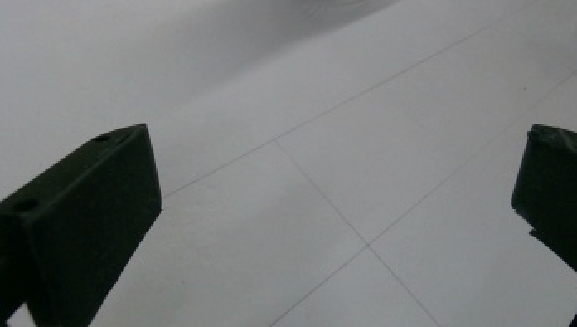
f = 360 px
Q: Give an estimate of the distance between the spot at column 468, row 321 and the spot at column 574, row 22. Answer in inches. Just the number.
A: 15.7
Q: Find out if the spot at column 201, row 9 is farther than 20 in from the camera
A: No.
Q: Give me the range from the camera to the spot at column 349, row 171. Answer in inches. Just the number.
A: 9.3
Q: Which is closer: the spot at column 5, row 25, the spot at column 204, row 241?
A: spot at column 204, row 241
